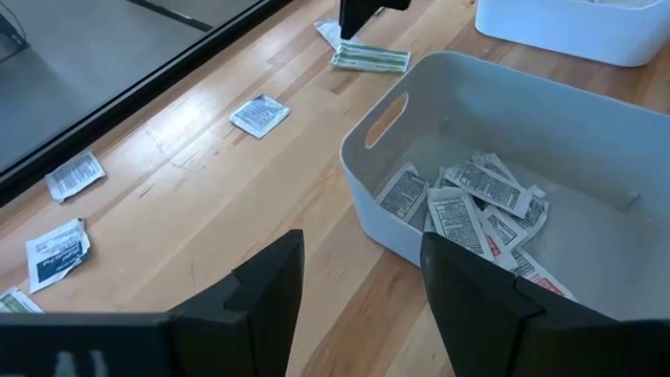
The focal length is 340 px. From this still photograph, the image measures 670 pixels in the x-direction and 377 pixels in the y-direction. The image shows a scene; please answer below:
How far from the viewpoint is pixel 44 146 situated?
0.334m

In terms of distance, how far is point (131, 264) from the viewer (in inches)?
10.59

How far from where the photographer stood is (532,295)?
0.219 ft

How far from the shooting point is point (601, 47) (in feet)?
1.130

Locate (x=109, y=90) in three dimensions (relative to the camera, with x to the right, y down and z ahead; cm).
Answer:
(-132.1, -58.9, 194.8)

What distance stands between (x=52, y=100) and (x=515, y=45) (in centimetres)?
243.8

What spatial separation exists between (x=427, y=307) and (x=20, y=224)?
1.171 feet

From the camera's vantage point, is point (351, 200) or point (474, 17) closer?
point (351, 200)

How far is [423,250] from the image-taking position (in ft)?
0.349

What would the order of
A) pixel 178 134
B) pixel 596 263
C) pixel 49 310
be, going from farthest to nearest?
pixel 178 134
pixel 49 310
pixel 596 263

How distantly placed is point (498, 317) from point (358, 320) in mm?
174

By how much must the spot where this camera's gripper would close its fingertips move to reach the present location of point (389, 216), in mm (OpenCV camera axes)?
(22, -4, 97)

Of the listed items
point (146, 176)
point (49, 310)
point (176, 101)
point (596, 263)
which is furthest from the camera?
point (176, 101)

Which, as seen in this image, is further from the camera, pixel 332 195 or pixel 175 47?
pixel 175 47

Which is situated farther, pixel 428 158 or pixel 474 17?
pixel 474 17

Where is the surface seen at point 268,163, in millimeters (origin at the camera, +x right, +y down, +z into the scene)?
(-64, -26, 317)

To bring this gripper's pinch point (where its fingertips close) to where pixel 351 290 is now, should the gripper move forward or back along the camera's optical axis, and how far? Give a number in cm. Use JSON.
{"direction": "forward", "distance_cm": 13.1}

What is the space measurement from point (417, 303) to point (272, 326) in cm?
18.2

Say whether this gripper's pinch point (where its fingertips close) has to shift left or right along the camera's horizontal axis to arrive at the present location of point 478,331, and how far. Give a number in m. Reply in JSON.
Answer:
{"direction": "right", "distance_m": 0.021}

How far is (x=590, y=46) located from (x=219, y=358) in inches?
17.66

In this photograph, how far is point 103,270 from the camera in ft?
0.878

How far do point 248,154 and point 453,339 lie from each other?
0.277 m

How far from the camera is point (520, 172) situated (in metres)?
0.280

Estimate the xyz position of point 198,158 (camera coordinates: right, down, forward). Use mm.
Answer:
(-135, -32, 329)

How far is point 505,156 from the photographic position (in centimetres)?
28.7

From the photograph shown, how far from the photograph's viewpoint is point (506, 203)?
251mm

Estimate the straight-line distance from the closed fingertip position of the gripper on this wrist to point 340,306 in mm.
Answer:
139
